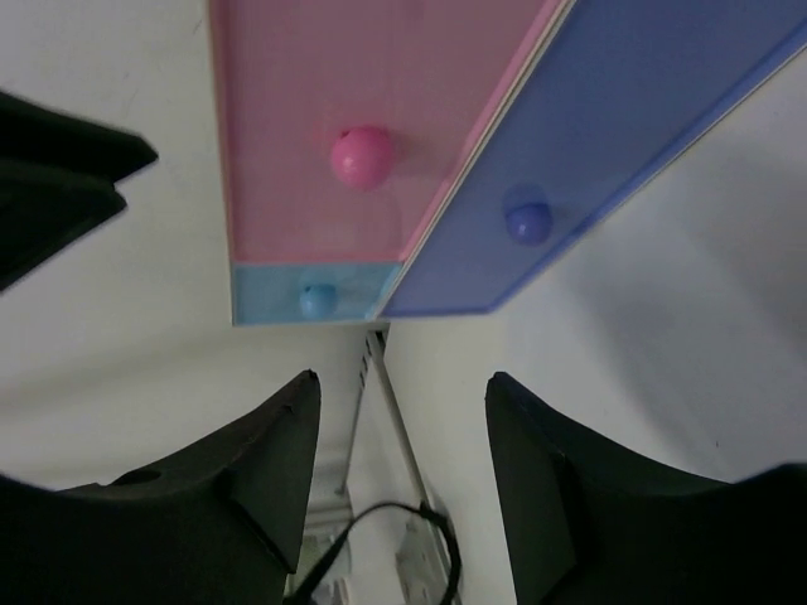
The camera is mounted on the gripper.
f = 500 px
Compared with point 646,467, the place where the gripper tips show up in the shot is higher.
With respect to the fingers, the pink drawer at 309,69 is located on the left.
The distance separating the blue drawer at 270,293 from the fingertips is 11.0 centimeters.
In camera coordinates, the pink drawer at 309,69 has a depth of 11.9 centimeters.
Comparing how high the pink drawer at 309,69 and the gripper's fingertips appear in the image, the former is higher.
